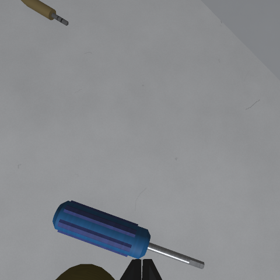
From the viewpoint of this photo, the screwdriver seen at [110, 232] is fifteen centimetres away.
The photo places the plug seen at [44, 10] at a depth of nineteen centimetres.
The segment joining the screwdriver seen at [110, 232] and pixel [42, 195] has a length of six centimetres.
